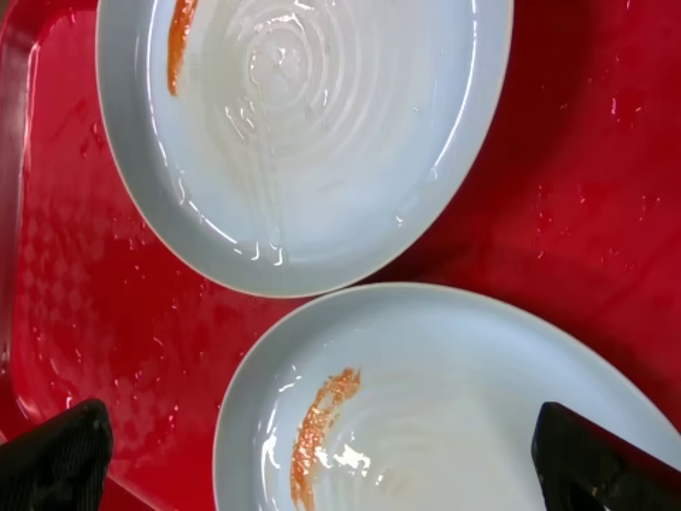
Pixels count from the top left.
To spot the red tray at (x=607, y=226) near the beginning of an edge-to-edge sweep of the photo, should the sweep begin at the left or right edge?
Right
To reach the red tray at (x=607, y=226) from the image centre, should the gripper move away from or towards the image's right edge?
Towards
